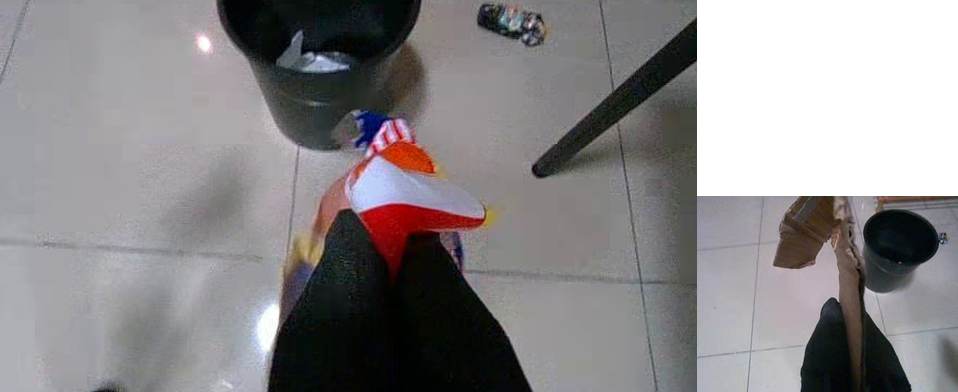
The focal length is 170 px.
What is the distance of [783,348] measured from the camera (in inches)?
26.20

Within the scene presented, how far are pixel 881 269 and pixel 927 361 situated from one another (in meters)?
0.403

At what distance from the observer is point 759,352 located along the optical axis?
0.662 m

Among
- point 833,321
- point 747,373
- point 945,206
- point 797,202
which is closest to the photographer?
point 833,321

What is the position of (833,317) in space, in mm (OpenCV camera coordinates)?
(2, 10, 72)

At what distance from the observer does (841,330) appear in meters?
0.066

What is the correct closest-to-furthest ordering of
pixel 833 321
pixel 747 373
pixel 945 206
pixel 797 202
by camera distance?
pixel 833 321
pixel 797 202
pixel 747 373
pixel 945 206

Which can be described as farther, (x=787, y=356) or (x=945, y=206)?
(x=945, y=206)

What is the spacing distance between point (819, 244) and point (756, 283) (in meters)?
0.729

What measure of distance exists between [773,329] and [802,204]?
66.2 cm

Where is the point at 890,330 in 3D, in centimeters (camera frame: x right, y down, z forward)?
(25.7, 15.5, 68.2)

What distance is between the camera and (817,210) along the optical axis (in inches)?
4.38

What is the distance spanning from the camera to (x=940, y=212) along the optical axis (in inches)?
37.04

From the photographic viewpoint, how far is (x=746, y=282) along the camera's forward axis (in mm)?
793

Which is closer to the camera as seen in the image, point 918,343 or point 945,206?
point 918,343

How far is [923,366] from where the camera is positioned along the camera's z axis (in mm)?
624

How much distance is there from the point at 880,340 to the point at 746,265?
2.935 feet

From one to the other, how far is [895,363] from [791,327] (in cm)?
67.2

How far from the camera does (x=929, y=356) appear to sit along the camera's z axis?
64.0 centimetres

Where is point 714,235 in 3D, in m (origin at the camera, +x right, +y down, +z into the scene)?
(-0.635, -0.322, 0.911)

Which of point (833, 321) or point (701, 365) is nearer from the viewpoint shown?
point (833, 321)

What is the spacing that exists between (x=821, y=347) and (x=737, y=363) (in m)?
0.730

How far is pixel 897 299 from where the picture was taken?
2.431 feet
